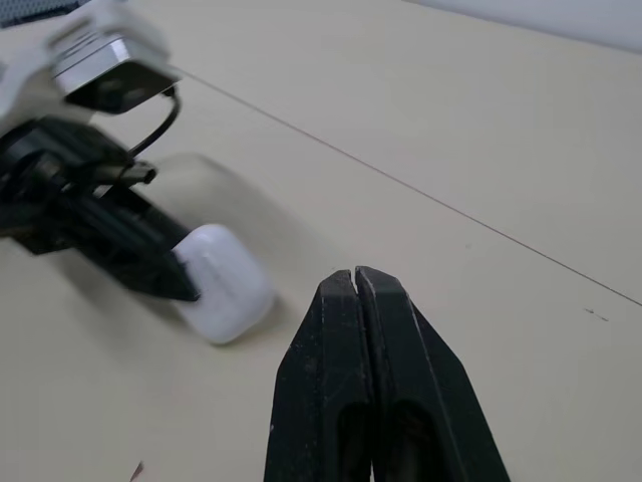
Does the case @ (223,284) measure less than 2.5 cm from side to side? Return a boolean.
False
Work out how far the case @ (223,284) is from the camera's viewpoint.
18.6 cm
